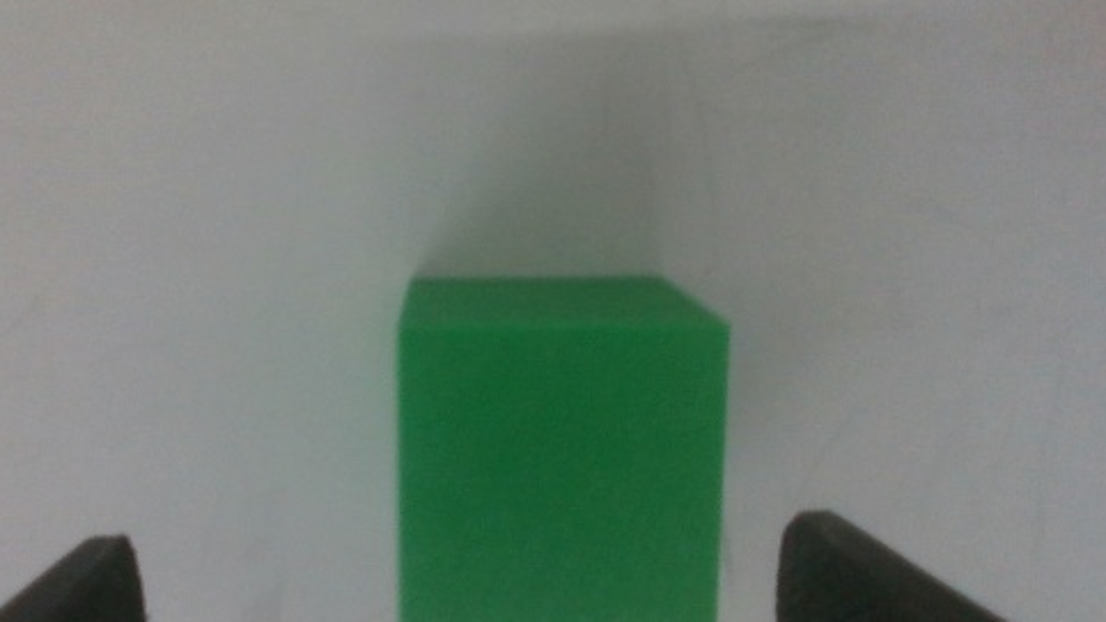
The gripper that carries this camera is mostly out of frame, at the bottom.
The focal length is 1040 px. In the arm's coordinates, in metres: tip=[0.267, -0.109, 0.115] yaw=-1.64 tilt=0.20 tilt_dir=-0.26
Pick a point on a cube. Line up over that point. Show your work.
Cube: pixel (558, 457)
Where the gripper would land: (453, 507)
Error right in the picture ≈ 0.016 m
Error up in the picture ≈ 0.007 m
Picture right, in the arm's axes = (cos(yaw), sin(yaw)) = (cos(-1.64), sin(-1.64)) = (-0.069, -0.998)
Picture up, in the arm's axes = (-sin(yaw), cos(yaw)) = (0.998, -0.069)
Move = error right · picture right + error up · picture up = 0.016 · (-0.069, -0.998) + 0.007 · (0.998, -0.069) = (0.006, -0.016) m
Goal = tip + move = (0.267, -0.109) + (0.006, -0.016) = (0.273, -0.125) m
Length of the move = √(0.006² + (-0.016)²) = 0.017 m
Lined up to begin with (within 0.02 m)? 0.017 < 0.02, so yes
